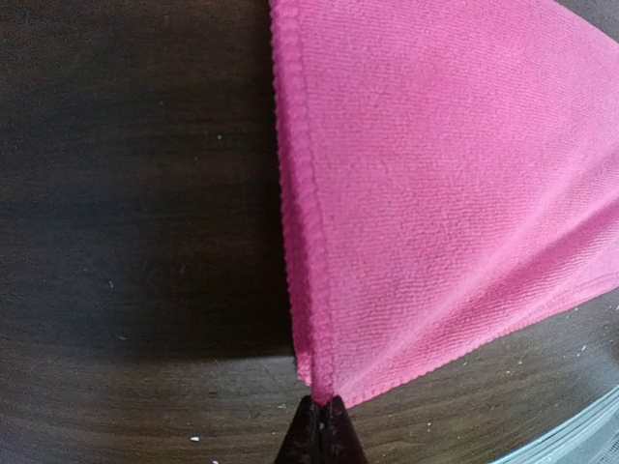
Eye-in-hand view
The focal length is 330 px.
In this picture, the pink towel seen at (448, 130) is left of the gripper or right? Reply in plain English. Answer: The pink towel lies to the gripper's right.
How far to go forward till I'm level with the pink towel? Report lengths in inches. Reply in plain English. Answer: Measured along the approach axis, the fingertips are short of the pink towel by 1.5 inches.
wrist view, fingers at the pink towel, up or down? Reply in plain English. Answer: Going by the hand-eye camera, the hand must shift toward the pink towel up.
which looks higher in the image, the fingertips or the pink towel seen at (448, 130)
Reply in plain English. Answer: In the image, the pink towel seen at (448, 130) appears higher than the fingertips.
